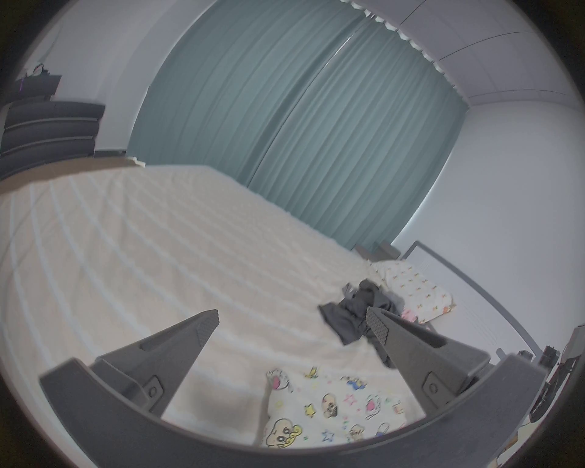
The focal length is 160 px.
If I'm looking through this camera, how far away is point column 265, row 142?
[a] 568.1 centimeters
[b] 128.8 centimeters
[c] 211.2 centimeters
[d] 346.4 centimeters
b
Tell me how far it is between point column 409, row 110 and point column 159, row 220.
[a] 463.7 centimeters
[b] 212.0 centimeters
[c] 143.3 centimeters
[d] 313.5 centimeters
b
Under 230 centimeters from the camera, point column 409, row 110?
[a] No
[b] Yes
b
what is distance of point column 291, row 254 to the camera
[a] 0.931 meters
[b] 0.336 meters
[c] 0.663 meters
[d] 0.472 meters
c
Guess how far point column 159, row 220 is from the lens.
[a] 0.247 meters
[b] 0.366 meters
b
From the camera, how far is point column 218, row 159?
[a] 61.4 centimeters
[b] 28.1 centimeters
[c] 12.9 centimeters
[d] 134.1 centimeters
d
